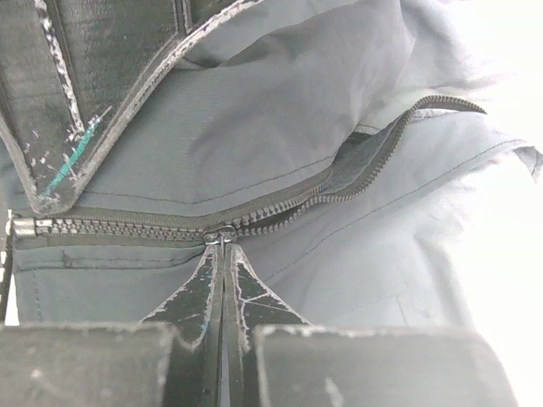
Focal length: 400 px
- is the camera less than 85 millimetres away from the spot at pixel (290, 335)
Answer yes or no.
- Yes.
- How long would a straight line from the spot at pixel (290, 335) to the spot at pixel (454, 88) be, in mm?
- 322 millimetres.
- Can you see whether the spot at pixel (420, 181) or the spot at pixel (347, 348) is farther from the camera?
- The spot at pixel (420, 181).
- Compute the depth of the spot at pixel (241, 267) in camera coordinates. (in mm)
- 116 millimetres.
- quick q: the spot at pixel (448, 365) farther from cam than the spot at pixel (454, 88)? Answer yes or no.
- No.
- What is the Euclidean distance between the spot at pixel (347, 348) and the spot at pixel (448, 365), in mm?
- 8 millimetres.
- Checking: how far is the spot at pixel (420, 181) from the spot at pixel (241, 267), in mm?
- 220 millimetres.
